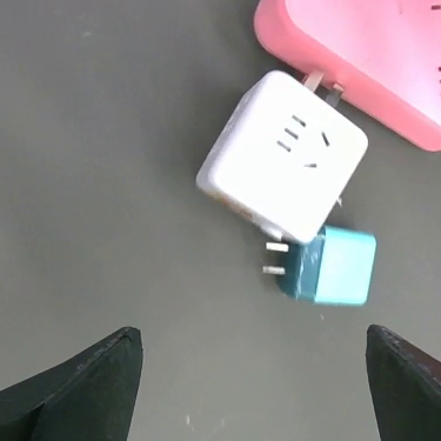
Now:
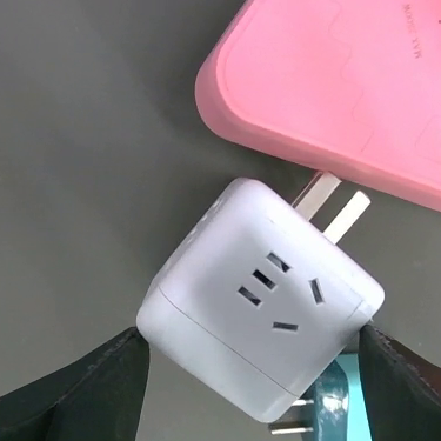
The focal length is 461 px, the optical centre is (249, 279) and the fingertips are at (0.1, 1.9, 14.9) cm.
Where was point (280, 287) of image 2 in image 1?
[302, 138]
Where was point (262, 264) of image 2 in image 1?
[290, 123]
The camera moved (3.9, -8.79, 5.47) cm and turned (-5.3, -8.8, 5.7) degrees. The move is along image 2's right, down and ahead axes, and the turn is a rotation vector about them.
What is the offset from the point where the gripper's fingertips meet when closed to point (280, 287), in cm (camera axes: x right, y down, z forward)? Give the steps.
In image 1: (302, 138)
Lens distortion: small
Without the rotation = (302, 138) rotated by (5.3, 8.8, -5.7) degrees = (361, 76)
Shift in y = 76 − 287 = -211 px
Pixels from centre = 76 − 279 = -203 px
Depth = (focal length × move down − pixels from centre × move ahead) ÷ shift = (461 × (-8.79) − (-203) × 5.47) ÷ (-211) = (-4052.19 − (-1110.41)) ÷ (-211) = -2941.78 ÷ (-211) = 13.9 cm
Right of the camera = (x − centre x) × depth ÷ focal length = (280 − 249) × 13.9 ÷ 461 = 0.9 cm
Down from the camera = (y − centre y) × depth ÷ focal length = (287 − 279) × 13.9 ÷ 461 = 0.2 cm
Offset = (right, down, depth) − fingertips = (0.9, 0.2, 13.9) − (0.1, 1.9, 14.9) = (0.8, -1.7, -1.0) cm
Is that point where the fingertips would close? no
